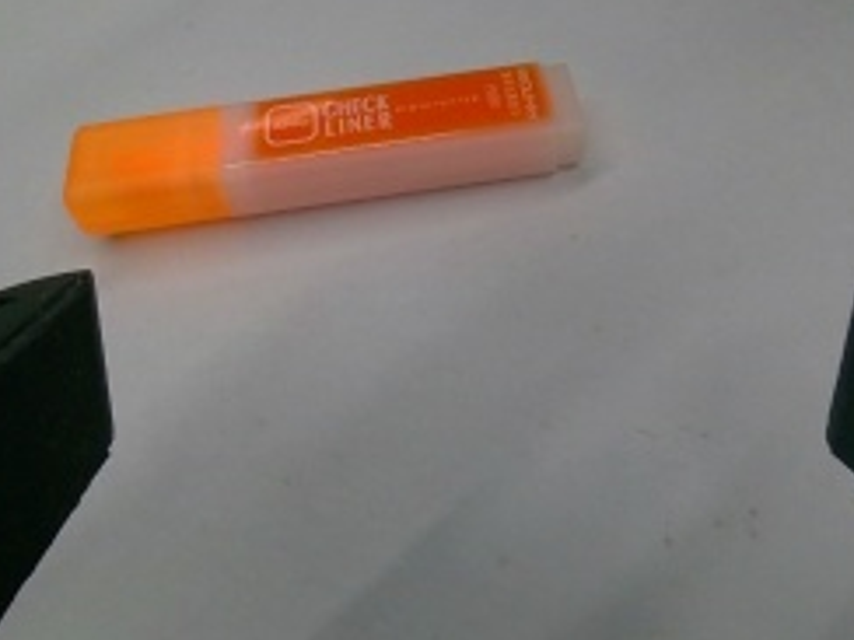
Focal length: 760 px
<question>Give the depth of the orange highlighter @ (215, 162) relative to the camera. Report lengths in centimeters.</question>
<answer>16.9 cm</answer>
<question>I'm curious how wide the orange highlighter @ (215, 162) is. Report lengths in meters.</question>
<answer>0.024 m</answer>
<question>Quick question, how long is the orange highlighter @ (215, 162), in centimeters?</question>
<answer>11.5 cm</answer>
